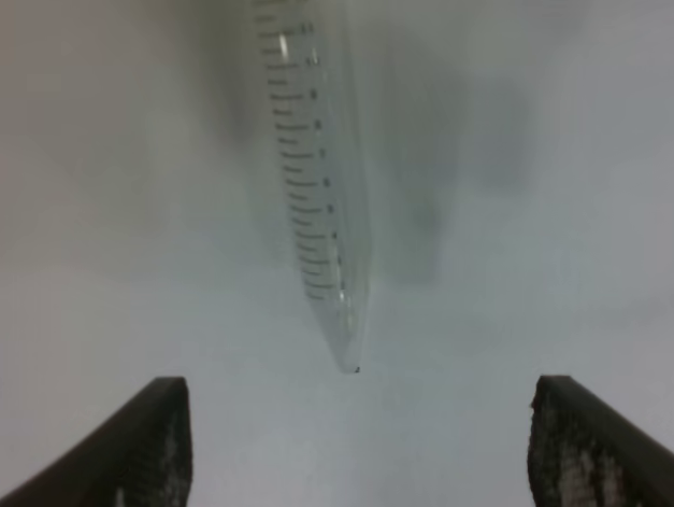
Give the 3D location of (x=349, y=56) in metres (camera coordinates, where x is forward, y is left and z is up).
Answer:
(0.152, -0.003, 0.046)

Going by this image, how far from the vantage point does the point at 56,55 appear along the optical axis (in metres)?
0.153

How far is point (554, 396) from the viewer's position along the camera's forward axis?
106 mm

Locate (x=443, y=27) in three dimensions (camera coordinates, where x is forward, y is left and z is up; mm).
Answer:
(150, -24, 52)

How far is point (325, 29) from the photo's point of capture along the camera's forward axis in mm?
150

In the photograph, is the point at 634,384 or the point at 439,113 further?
the point at 634,384

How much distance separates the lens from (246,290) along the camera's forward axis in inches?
6.86

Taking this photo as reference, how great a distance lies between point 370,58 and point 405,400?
0.311 ft

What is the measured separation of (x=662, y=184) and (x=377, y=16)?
0.266 feet

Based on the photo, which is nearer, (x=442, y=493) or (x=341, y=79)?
(x=341, y=79)

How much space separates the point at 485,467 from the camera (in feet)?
0.636

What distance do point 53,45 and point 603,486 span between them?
145 millimetres

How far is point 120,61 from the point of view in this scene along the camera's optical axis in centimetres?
15.4

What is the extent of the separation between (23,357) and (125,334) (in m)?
0.030

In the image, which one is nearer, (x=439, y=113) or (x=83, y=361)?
(x=439, y=113)

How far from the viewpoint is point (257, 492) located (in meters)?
0.199

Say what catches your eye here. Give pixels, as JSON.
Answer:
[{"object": "thin clear plastic test tube", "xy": [316, 180]}]

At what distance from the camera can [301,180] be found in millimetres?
163
